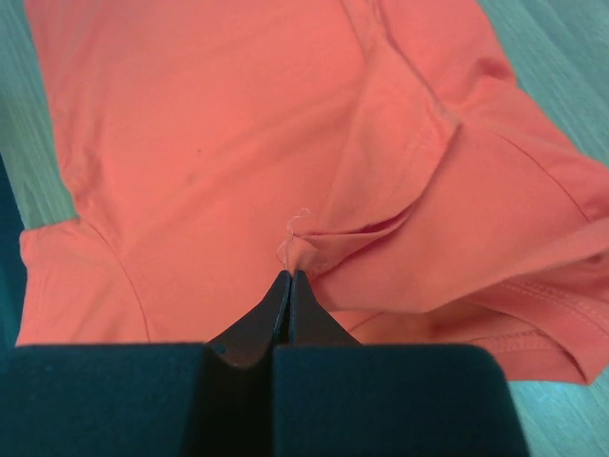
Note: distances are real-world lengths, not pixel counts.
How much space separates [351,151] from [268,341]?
0.181 meters

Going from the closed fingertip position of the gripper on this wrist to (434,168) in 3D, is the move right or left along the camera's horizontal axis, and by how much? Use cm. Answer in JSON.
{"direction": "right", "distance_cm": 7.9}

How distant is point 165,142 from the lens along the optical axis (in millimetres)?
301

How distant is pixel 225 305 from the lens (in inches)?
10.69

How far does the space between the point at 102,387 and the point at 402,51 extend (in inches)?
10.37

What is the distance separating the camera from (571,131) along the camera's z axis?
21.5cm

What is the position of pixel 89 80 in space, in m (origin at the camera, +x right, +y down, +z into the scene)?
(-0.193, -0.134, 0.332)

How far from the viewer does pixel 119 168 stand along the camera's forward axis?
313 mm

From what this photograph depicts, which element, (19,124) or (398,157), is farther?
(19,124)

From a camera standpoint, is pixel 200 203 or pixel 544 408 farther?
pixel 200 203

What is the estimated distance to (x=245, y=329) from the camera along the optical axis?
0.088m

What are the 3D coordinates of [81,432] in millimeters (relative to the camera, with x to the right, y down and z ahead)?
(-18, 16, 30)

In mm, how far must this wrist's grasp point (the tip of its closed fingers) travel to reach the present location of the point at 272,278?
116

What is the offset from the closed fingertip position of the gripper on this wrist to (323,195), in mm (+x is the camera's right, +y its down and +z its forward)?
(16, -43, 108)

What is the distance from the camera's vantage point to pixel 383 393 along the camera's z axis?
0.031 meters

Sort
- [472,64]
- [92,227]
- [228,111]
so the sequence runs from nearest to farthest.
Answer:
[472,64]
[228,111]
[92,227]

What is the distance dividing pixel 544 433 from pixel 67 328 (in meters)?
0.354

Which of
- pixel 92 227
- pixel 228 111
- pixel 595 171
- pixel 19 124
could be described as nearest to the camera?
pixel 595 171

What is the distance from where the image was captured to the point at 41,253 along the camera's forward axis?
1.075 ft

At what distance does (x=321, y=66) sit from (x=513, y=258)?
178 millimetres

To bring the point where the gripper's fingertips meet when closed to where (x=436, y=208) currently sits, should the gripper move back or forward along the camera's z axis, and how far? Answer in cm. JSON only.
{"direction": "forward", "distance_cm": 6.9}

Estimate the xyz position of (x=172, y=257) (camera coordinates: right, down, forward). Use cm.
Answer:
(-10.3, 2.0, 28.9)

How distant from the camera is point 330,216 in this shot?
9.44 inches

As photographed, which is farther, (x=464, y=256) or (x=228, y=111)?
(x=228, y=111)

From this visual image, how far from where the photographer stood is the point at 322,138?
260 mm

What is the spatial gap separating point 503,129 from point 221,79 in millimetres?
203

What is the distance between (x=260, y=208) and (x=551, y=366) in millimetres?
203
